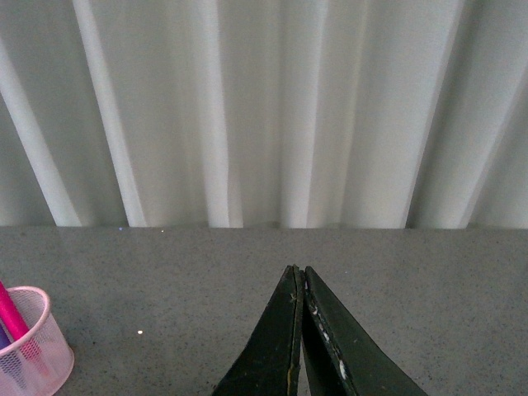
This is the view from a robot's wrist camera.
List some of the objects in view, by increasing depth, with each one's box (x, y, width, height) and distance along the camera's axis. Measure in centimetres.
- pink mesh cup: [0, 286, 74, 110]; 32.0 cm
- pink marker: [0, 281, 48, 94]; 32.3 cm
- white curtain: [0, 0, 528, 228]; 50.6 cm

